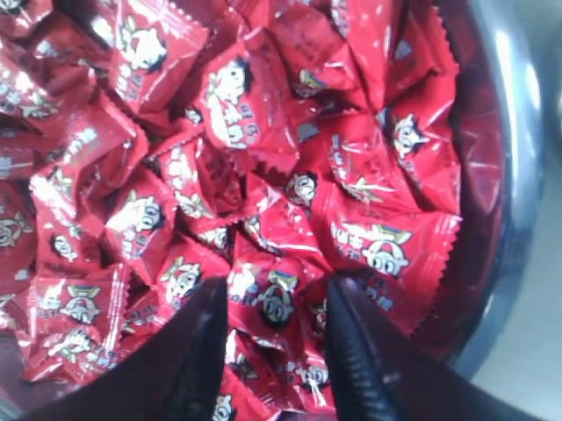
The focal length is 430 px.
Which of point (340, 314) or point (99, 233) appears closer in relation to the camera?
point (340, 314)

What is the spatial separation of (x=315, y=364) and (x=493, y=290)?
69mm

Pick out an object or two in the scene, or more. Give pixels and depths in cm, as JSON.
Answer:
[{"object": "steel bowl", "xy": [514, 175], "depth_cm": 10.4}]

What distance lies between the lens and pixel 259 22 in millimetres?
121

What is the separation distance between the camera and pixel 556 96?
0.322 ft

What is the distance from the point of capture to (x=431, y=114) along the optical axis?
0.118m

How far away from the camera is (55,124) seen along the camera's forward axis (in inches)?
5.83

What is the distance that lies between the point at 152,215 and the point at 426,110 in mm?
92

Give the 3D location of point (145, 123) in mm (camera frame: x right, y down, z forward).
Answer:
(-44, -23, 142)

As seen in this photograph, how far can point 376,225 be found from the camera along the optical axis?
12.8 cm

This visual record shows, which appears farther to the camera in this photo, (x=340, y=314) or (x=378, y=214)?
(x=378, y=214)

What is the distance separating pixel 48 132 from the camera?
149 millimetres

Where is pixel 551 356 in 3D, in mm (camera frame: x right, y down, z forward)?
(96, 58, 154)

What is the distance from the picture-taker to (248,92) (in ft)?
0.370

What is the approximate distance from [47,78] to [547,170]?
0.522 ft

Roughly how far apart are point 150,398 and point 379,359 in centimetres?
3.9

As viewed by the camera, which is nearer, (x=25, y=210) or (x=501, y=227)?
(x=501, y=227)

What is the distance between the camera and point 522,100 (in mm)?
99
